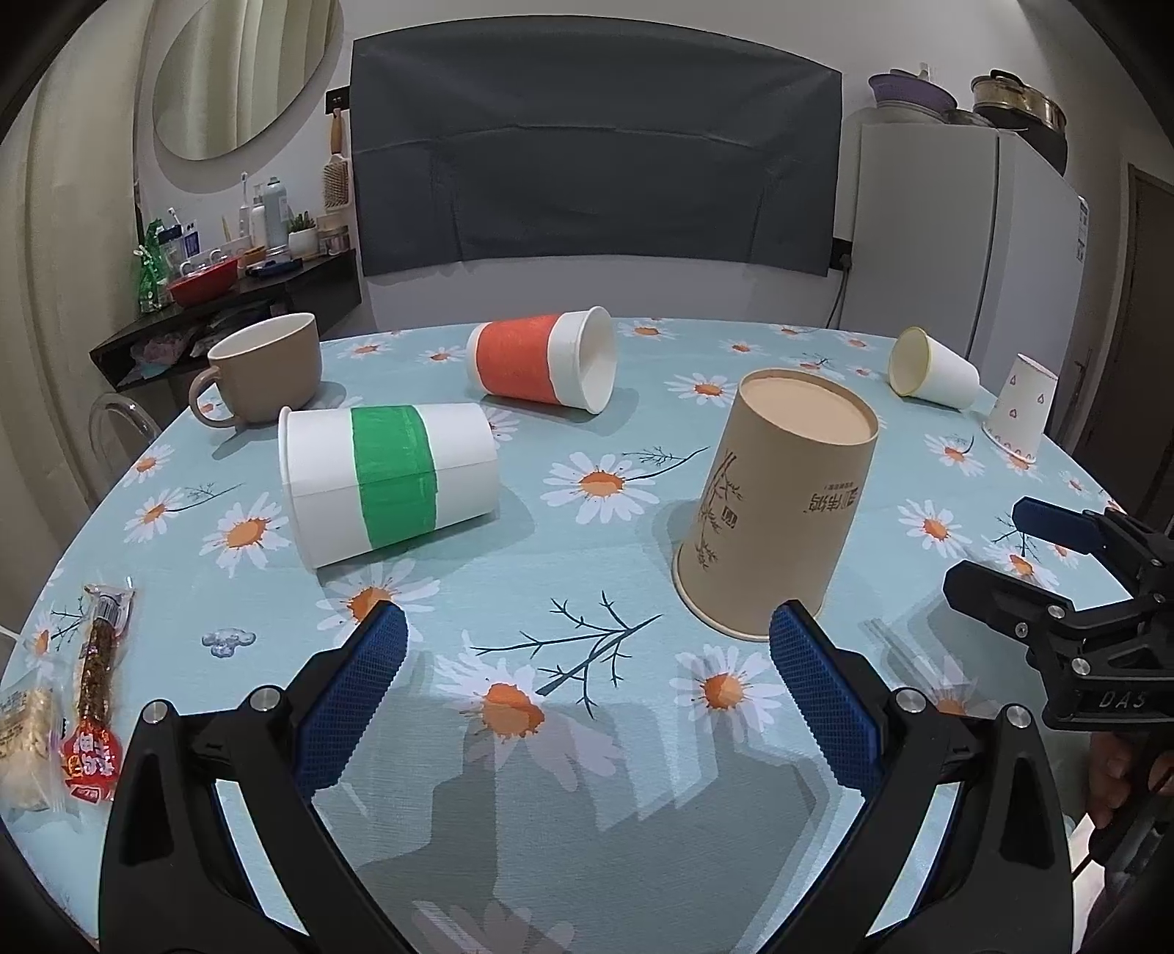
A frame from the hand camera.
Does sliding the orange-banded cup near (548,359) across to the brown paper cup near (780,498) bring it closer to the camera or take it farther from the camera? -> closer
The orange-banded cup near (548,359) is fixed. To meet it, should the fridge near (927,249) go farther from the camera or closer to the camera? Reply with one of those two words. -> closer
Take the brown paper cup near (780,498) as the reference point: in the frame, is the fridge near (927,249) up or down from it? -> up
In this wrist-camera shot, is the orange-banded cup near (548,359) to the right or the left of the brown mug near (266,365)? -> right
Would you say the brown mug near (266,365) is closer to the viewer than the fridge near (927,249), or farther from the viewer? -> closer
